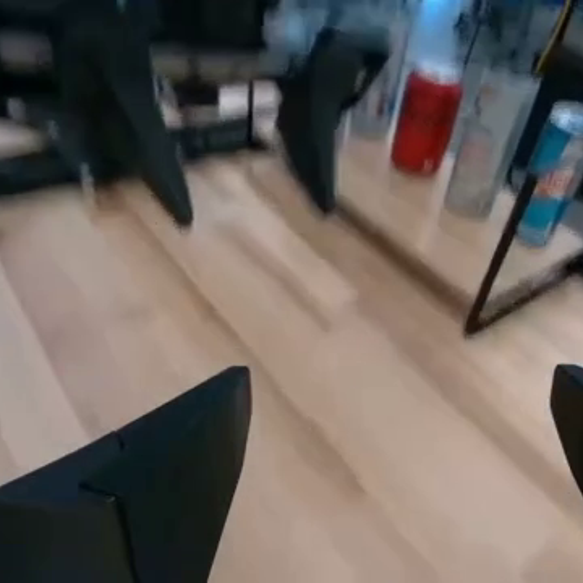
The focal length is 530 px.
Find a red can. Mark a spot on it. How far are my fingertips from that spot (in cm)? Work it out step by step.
Where the fingertips would meet: at (408, 384), depth ≈ 10.9 cm
Red can: at (433, 94), depth ≈ 56.9 cm
Forward = object depth - fingertip depth = 56.9 - 10.9 = 46.0 cm
Right of the fingertips ≈ 7.2 cm
Down from the fingertips ≈ -23.6 cm
Distance = √(forward² + right² + down²) = √(46.0² + 7.2² + (-23.6)²) = 52.2 cm
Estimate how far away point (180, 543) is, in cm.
7.4
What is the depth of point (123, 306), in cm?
47.4
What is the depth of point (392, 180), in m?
0.632
